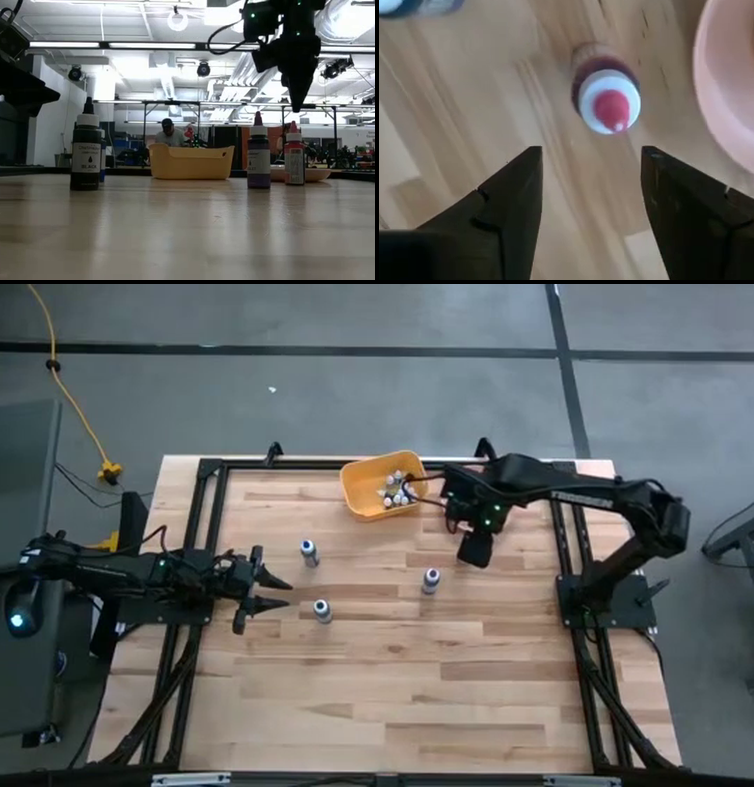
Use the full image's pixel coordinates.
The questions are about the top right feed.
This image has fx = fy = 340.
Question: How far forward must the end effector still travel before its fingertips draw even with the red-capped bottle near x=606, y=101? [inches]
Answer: That'd be 1.5 in.

